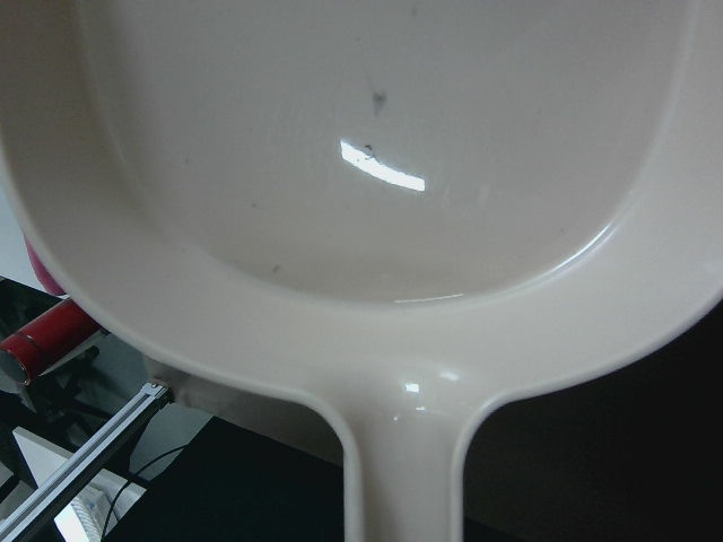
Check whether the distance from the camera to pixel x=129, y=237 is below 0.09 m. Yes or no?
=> no
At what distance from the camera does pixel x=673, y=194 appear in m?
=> 0.16
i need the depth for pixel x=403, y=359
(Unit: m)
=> 0.16
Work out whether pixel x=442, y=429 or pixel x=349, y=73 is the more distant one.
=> pixel x=349, y=73
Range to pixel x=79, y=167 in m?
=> 0.16
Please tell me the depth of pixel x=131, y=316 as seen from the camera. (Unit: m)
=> 0.15
